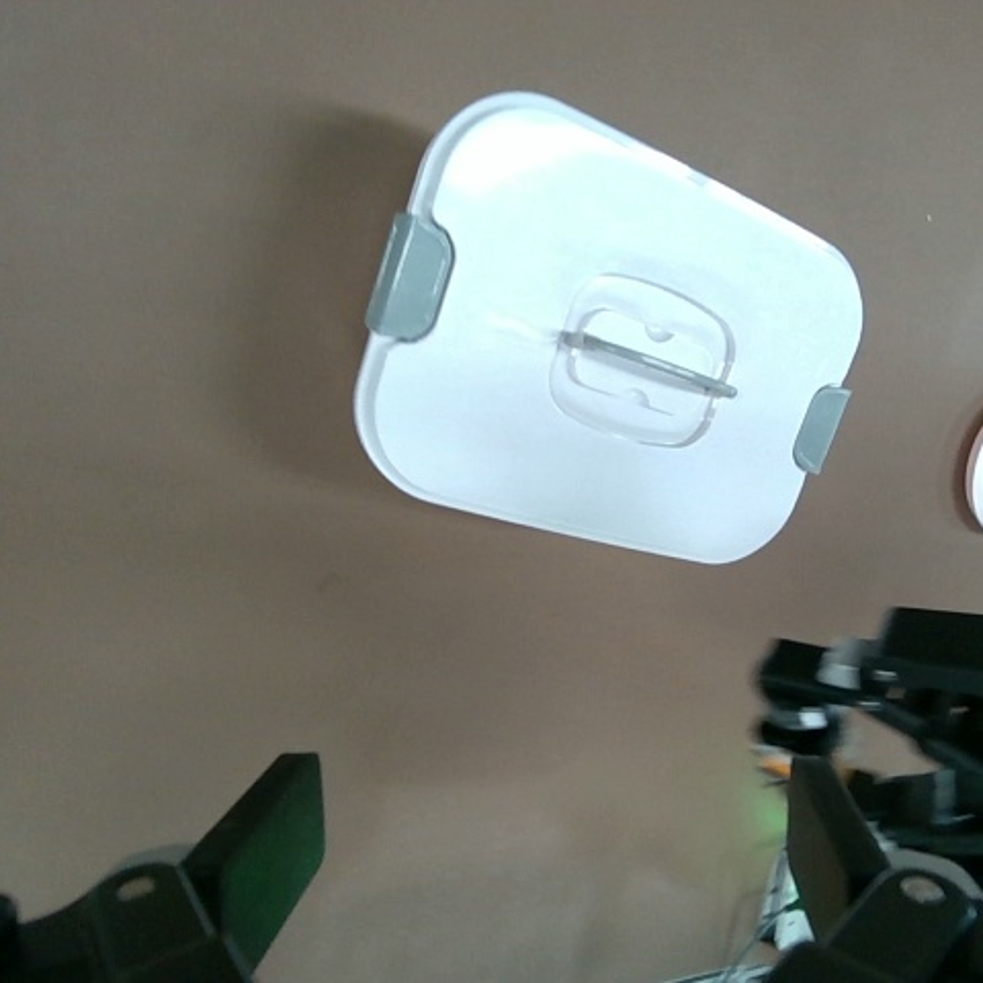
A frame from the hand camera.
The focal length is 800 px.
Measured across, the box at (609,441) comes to 23.8 centimetres.
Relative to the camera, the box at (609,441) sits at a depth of 51.0 centimetres.
